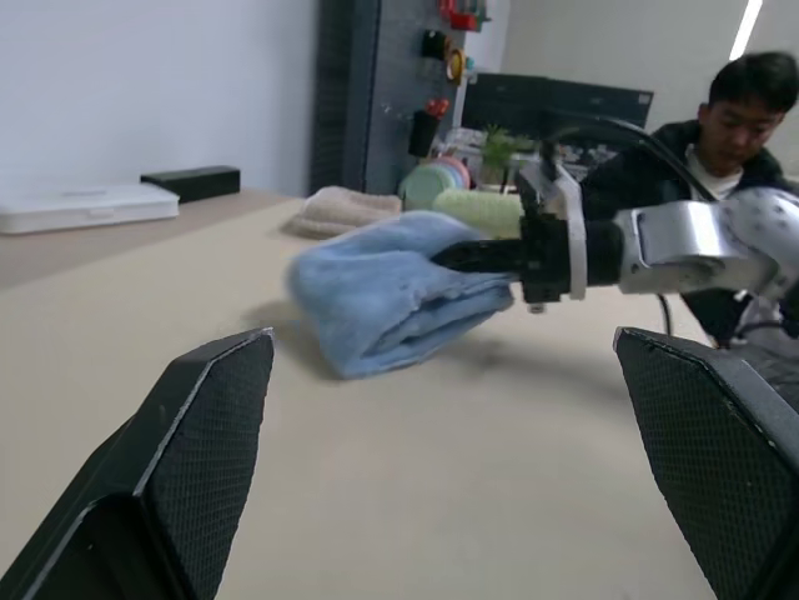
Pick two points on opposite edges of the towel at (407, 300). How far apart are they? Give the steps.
Physical span ≈ 10.2 cm
Edge pixels: (367, 226), (436, 351)
Span in pixels = √((436 - 367)² + (351 - 226)²) = 143 px
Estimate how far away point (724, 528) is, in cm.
6.7
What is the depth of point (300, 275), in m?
0.333
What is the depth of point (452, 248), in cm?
34.2
